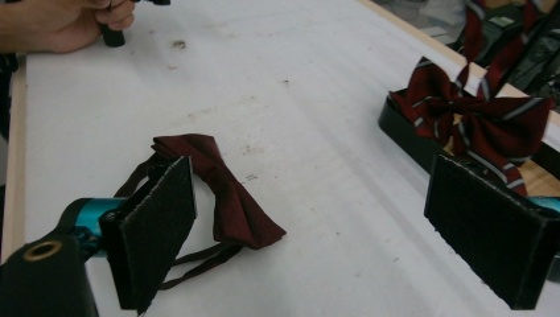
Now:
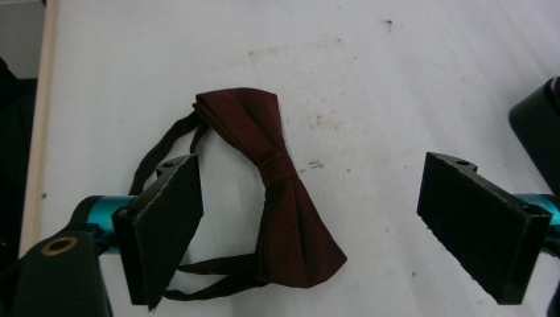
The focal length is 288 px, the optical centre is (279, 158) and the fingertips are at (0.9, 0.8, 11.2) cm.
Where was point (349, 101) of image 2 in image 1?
[268, 133]
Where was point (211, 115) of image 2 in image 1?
[166, 152]
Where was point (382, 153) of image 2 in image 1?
[298, 161]
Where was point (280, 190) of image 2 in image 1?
[225, 190]
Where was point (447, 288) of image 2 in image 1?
[362, 238]
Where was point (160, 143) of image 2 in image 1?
[127, 182]
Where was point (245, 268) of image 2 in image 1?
[209, 254]
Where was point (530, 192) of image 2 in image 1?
[404, 166]
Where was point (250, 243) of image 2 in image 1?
[210, 240]
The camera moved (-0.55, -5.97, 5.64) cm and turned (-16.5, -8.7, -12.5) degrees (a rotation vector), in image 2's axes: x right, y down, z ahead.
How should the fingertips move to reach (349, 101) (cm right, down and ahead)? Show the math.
Match in image 1: (268, 133)
Lens distortion: small
With the camera's turn undone = (268, 133) rotated by (16.5, 8.7, 12.5) degrees = (328, 48)
Shift in y = 48 - 101 = -53 px
Pixels from centre = 48 - 158 = -110 px
Depth = (focal length × move down - pixels from centre × move ahead) / shift = (288 × (-5.97) - (-110) × 5.64) / (-53) = (-1719.36 - (-620.4)) / (-53) = -1098.96 / (-53) = 20.7 cm
Right of the camera = (x - centre x) × depth / focal length = (349 - 279) × 20.7 / 288 = 5.0 cm
Down from the camera = (y - centre y) × depth / focal length = (101 - 158) × 20.7 / 288 = -4.1 cm
From the fingertips = (right, down, depth) - fingertips = (5.0, -4.1, 20.7) - (0.9, 0.8, 11.2) = (4.1, -4.9, 9.5) cm
Is that point where the fingertips would close? no
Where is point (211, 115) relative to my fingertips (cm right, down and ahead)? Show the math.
Match in image 1: (166, 152)
Lens distortion: small
With the camera's turn undone = (166, 152) rotated by (16.5, 8.7, 12.5) degrees = (222, 48)
Shift in y = 48 - 115 = -67 px
Pixels from centre = 48 - 158 = -110 px
Depth = (focal length × move down - pixels from centre × move ahead) / shift = (288 × (-5.97) - (-110) × 5.64) / (-67) = (-1719.36 - (-620.4)) / (-67) = -1098.96 / (-67) = 16.4 cm
Right of the camera = (x - centre x) × depth / focal length = (211 - 279) × 16.4 / 288 = -3.9 cm
Down from the camera = (y - centre y) × depth / focal length = (115 - 158) × 16.4 / 288 = -2.4 cm
From the fingertips = (right, down, depth) - fingertips = (-3.9, -2.4, 16.4) - (0.9, 0.8, 11.2) = (-4.8, -3.2, 5.2) cm
Is that point where the fingertips would close? no
